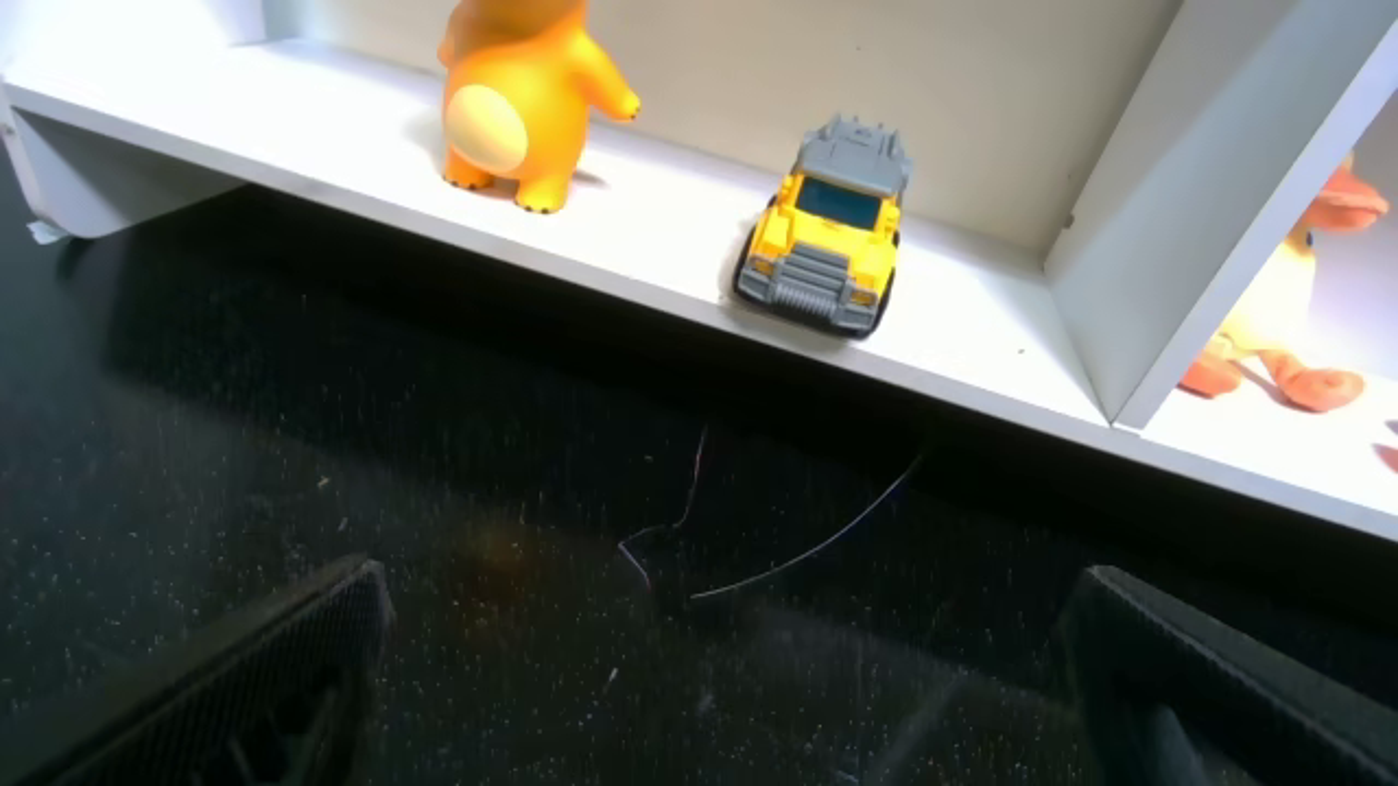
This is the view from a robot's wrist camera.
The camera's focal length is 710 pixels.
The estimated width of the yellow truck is 5.1 cm.
